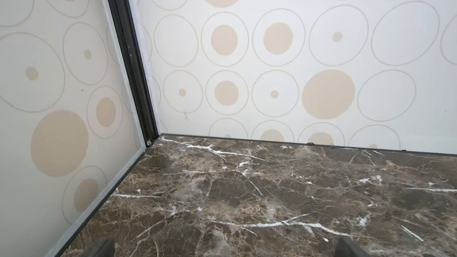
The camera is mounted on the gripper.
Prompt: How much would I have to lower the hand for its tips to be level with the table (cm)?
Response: 19.3 centimeters

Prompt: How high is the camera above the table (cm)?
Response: 28.2 centimeters

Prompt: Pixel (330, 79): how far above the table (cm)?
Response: 12.6 centimeters

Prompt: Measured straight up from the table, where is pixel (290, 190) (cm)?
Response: 0.0 centimeters

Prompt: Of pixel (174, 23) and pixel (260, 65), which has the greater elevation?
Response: pixel (174, 23)

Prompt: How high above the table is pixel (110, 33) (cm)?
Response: 23.5 centimeters

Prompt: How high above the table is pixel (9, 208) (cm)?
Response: 6.5 centimeters

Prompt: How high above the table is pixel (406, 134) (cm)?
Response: 1.5 centimeters

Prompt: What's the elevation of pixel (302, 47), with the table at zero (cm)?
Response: 18.8 centimeters

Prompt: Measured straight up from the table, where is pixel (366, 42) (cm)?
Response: 19.4 centimeters

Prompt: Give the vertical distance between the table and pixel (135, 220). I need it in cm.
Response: 0.0 centimeters

